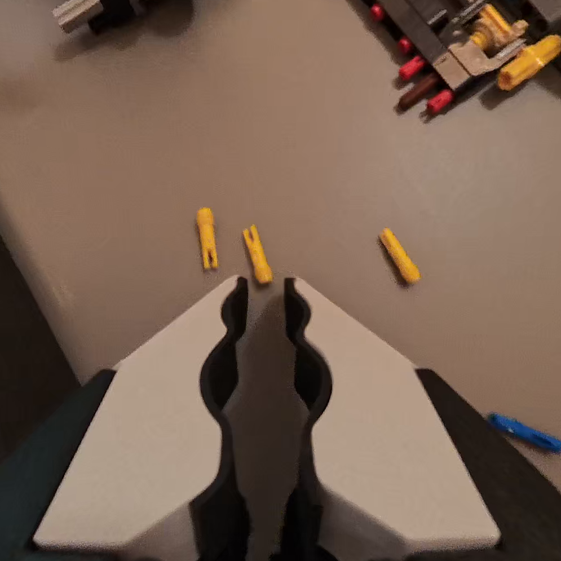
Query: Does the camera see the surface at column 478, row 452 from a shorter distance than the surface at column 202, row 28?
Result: Yes
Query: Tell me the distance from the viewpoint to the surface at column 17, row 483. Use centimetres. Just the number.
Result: 6.7
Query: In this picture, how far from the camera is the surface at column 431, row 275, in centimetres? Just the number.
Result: 16.3
